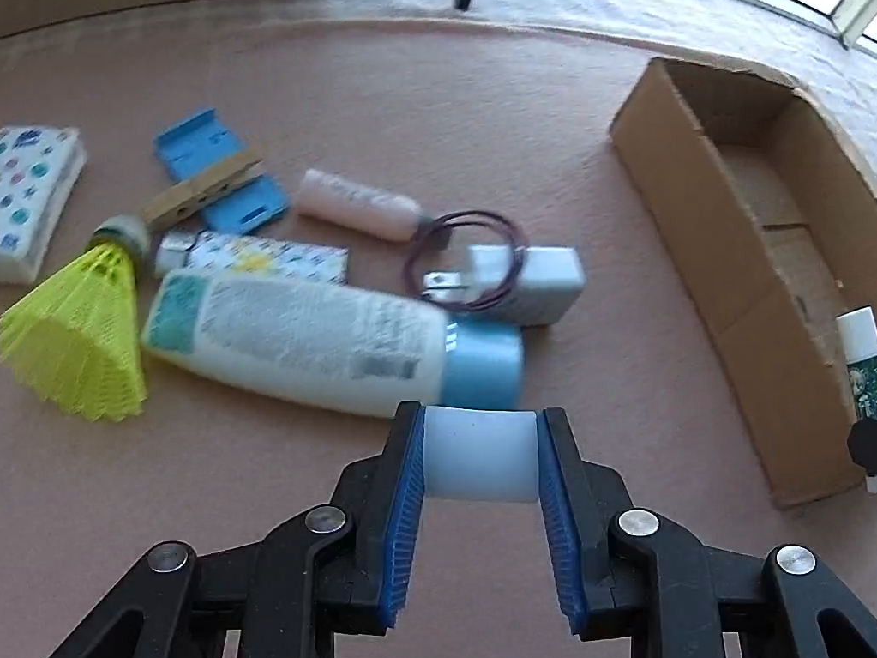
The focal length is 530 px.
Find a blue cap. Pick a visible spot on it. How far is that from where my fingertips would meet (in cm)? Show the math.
Where the fingertips would meet: at (481, 419), depth ≈ 13.1 cm
Blue cap: at (480, 375), depth ≈ 18.6 cm
Ahead = object depth - fingertip depth = 18.6 - 13.1 = 5.5 cm
Right of the fingertips ≈ 0.0 cm
Down from the fingertips ≈ -0.1 cm
Straight-line distance = √(ahead² + right² + down²) = √(5.5² + 0.0² + (-0.1)²) = 5.5 cm
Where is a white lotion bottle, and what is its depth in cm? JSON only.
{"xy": [318, 344], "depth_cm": 17.6}
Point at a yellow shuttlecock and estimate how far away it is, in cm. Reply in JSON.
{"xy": [51, 355], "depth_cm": 14.1}
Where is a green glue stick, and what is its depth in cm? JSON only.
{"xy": [861, 347], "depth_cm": 15.1}
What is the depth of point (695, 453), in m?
0.23
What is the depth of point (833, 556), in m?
0.21
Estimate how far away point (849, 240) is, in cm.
31.6
